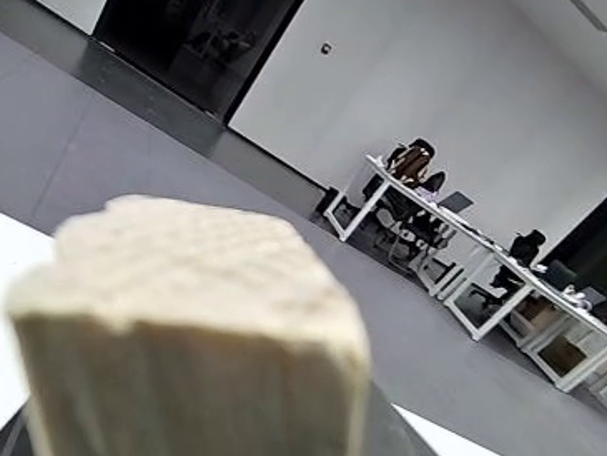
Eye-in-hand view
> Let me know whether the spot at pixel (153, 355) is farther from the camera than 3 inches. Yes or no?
No
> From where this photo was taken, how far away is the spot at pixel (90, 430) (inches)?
Around 1.8 inches
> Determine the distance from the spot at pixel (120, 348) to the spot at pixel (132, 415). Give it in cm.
Around 0.7 centimetres
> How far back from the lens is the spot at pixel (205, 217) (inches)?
Around 2.9 inches
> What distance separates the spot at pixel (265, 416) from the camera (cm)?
Around 4.7 centimetres
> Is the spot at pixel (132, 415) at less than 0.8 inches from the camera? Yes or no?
No
